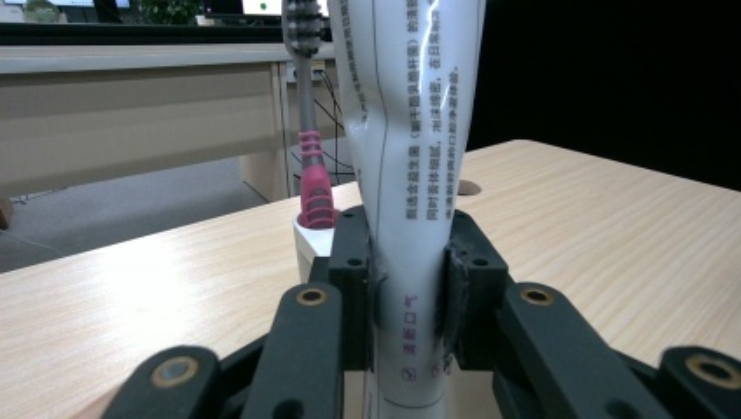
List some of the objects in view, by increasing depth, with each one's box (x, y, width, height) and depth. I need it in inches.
- pink and gray toothbrush: [281, 0, 55, 229], 5.0 in
- beige office desk: [0, 141, 741, 276], 11.7 in
- beige office desk: [0, 44, 297, 157], 45.1 in

